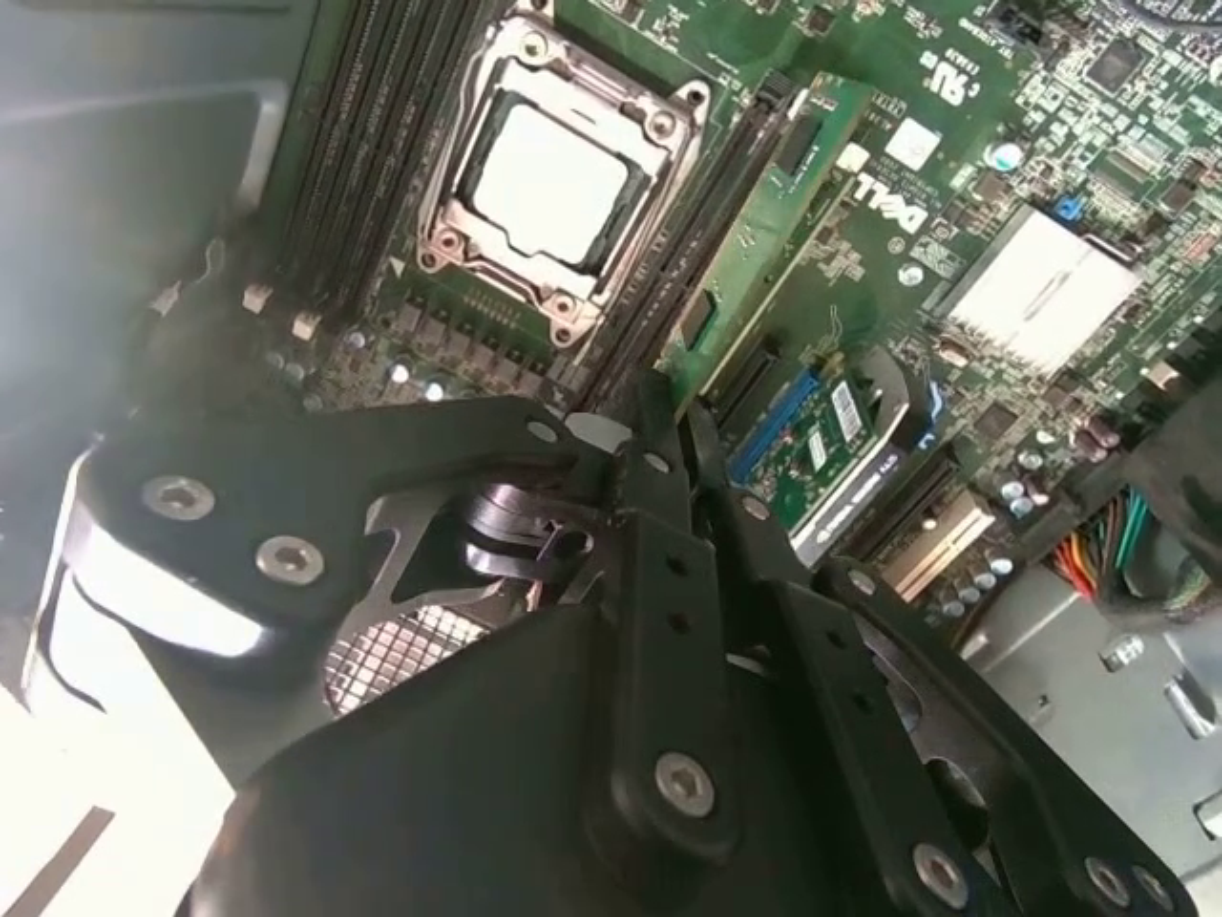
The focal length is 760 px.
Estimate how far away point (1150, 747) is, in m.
0.227
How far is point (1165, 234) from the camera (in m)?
0.241
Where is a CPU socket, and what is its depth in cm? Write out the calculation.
Pixel: (566, 163)
Opposite edges: (510, 292), (602, 63)
Size in the image = √((602 − 510)² + (292 − 63)²) = 247 px
Actual size ≈ 8.1 cm
Depth = focal length × actual size / size in the image = 760 × 8.1 / 247 = 24.9 cm
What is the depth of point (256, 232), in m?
0.281
